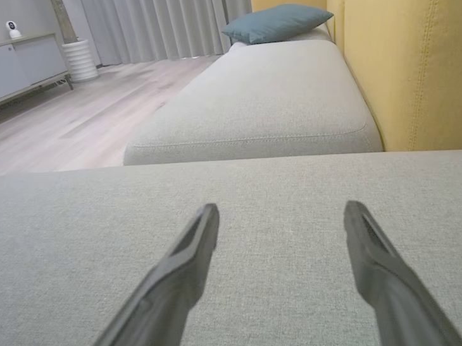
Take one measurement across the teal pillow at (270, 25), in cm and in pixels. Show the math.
Real size: about 53.6 cm
Endpoints: (229, 37), (324, 10)
Size in the image = sqrt((324 - 229)^2 + (37 - 10)^2) = 99 px
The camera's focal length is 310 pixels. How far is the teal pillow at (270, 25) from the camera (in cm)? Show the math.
Depth = focal length * real size / size in the image = 310 * 53.6 / 99 = 167.8 cm
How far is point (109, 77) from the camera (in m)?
3.220
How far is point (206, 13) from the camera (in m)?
3.470
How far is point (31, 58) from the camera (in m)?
2.463
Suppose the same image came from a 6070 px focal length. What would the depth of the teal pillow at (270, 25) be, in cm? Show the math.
Depth = focal length * real size / size in the image = 6070 * 53.6 / 99 = 3286.4 cm
